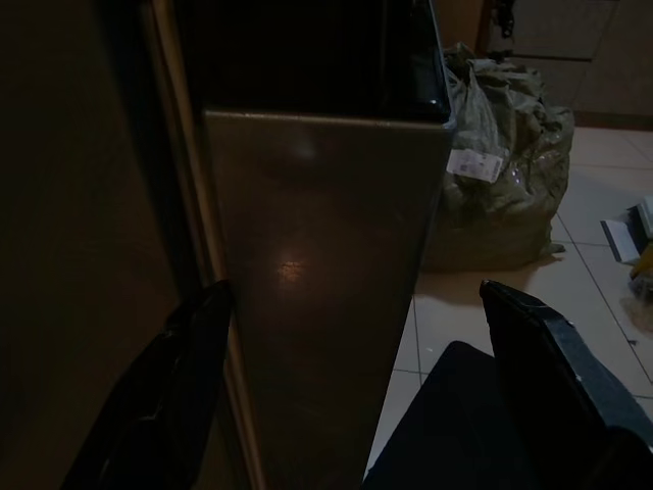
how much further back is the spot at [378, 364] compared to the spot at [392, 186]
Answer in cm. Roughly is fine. 5 cm more distance.
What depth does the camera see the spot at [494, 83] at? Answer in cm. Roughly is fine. About 105 cm from the camera.
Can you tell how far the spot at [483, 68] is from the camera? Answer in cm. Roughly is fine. About 108 cm.
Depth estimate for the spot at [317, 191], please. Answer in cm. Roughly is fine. Depth: 9 cm.
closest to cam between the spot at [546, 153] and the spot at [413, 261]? The spot at [413, 261] is closer to the camera.
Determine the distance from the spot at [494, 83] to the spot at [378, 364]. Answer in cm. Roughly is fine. Close to 109 cm.
